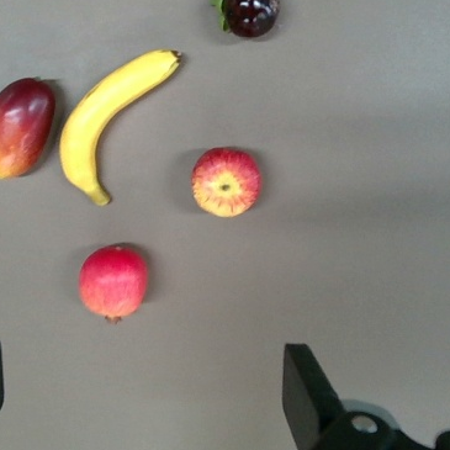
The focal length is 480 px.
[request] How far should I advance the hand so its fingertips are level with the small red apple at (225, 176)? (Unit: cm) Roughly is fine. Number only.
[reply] 33
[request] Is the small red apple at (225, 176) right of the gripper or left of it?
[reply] right
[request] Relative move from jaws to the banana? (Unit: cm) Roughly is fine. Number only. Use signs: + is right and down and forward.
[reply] -3, -14, 35
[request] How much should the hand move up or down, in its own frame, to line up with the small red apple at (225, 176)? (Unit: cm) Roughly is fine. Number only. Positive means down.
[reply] -4
